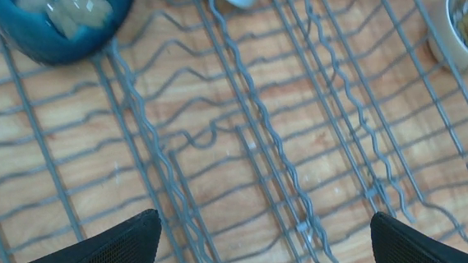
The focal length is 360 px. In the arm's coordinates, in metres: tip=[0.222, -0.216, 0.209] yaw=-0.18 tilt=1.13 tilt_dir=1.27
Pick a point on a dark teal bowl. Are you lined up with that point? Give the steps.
Dark teal bowl: pixel (30, 33)
Going straight down, the gripper lands at: (211, 240)
Gap right in the image: about -0.151 m
Gap up in the image: about 0.141 m
Image right, in the arm's axes = (cos(yaw), sin(yaw)) = (cos(-0.18), sin(-0.18)) = (0.984, -0.179)
Image up, in the arm's axes = (-sin(yaw), cos(yaw)) = (0.179, 0.984)
Move = gap right * image right + gap up * image up = -0.151 * (0.984, -0.179) + 0.141 * (0.179, 0.984) = (-0.123, 0.166) m
Target = tip + move = (0.222, -0.216) + (-0.123, 0.166) = (0.099, -0.050) m
Distance to move = sqrt((-0.123)^2 + 0.166^2) = 0.207 m
Lined up (within 0.02 m)? 0.207 >= 0.02, so no
